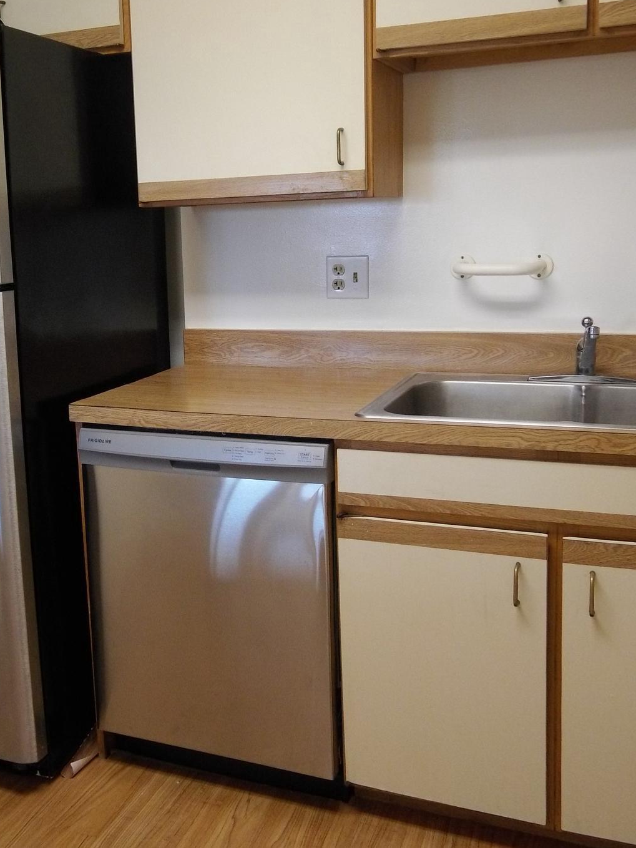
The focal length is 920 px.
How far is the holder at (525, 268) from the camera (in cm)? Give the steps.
Edges: (452, 266), (553, 266)
Actual size ≈ 24.7 cm
Apparent size = 553 - 452 = 101 px
Distance from the camera = focal length × actual size / apparent size = 920 × 24.7 / 101 = 225.0 cm
